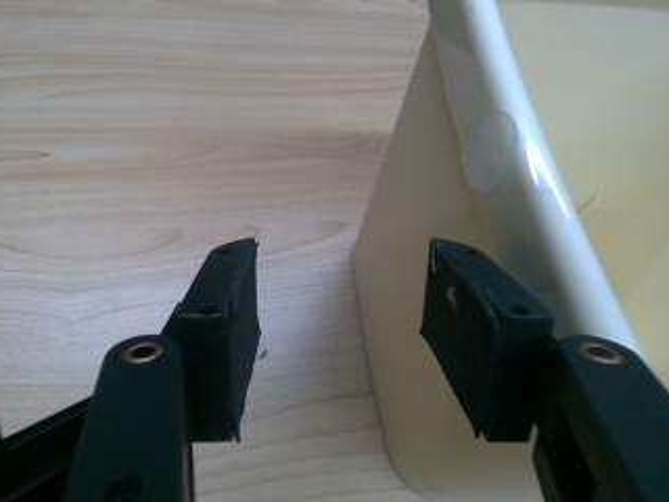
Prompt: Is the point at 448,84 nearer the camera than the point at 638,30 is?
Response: yes

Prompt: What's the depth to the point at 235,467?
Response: Roughly 7.4 inches from the viewpoint.

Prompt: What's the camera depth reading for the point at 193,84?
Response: Roughly 11.7 inches from the viewpoint.

